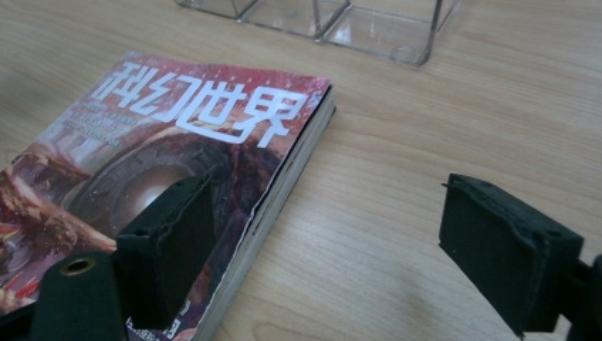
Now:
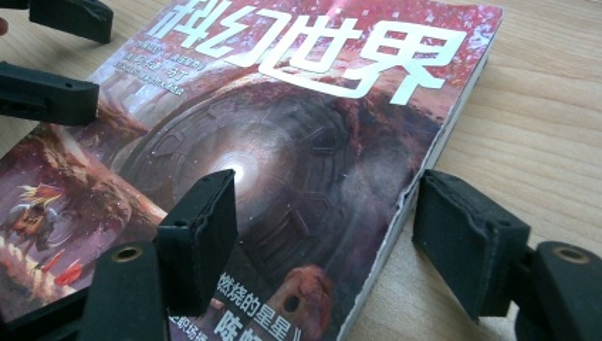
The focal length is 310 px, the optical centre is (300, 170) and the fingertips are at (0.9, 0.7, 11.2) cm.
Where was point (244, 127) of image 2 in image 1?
[163, 168]
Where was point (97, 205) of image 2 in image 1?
[49, 235]
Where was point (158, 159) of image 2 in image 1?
[99, 196]
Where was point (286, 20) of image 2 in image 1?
[197, 84]
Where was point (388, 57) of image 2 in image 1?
[261, 113]
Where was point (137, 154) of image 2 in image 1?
[81, 194]
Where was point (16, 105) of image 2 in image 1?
out of view
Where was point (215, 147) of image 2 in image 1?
[141, 184]
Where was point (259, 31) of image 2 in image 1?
[177, 94]
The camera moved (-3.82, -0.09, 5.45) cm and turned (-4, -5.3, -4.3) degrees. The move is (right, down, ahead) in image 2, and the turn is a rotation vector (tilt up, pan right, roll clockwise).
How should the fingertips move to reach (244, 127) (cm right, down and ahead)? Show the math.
Match in image 1: (163, 168)
Lens distortion: small
Without the rotation = (163, 168) rotated by (4, 5.3, 4.3) degrees = (197, 138)
Shift in x = 197 - 244 = -47 px
Pixels from centre = 197 - 300 = -103 px
Depth = (focal length × move right - pixels from centre × move ahead) / shift = (310 × (-3.82) - (-103) × 5.45) / (-47) = (-1184.2 - (-561.35)) / (-47) = -622.85 / (-47) = 13.3 cm
Right of the camera = (x - centre x) × depth / focal length = (244 - 300) × 13.3 / 310 = -2.4 cm
Down from the camera = (y - centre y) × depth / focal length = (127 - 170) × 13.3 / 310 = -1.8 cm
Offset = (right, down, depth) - fingertips = (-2.4, -1.8, 13.3) - (0.9, 0.7, 11.2) = (-3.3, -2.5, 2.1) cm
Is that point where the fingertips would close? no
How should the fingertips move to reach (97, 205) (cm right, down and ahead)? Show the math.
Match in image 1: (49, 235)
Lens distortion: small, but there's too little parallax to triangulate reliably
Depth ≈ 12.9 cm
Right of the camera = (x - centre x) × depth / focal length = (97 - 300) × 12.9 / 310 = -8.4 cm
Down from the camera = (y - centre y) × depth / focal length = (205 - 170) × 12.9 / 310 = 1.5 cm
Offset = (right, down, depth) - fingertips = (-8.4, 1.5, 12.9) - (0.9, 0.7, 11.2) = (-9.3, 0.8, 1.7) cm
Is that point where the fingertips would close? no
